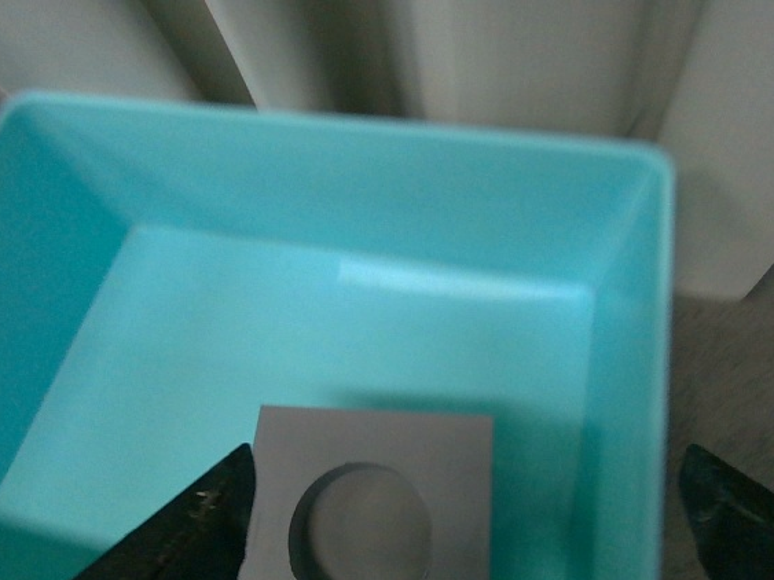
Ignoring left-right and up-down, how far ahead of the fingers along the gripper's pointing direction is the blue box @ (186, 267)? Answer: 241 millimeters.
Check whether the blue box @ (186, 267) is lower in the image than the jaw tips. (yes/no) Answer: No.
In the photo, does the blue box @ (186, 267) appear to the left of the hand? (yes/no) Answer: Yes.
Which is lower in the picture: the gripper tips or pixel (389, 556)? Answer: Pixel (389, 556).
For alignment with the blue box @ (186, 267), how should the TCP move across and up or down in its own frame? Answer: Left 150 millimeters; down 64 millimeters.
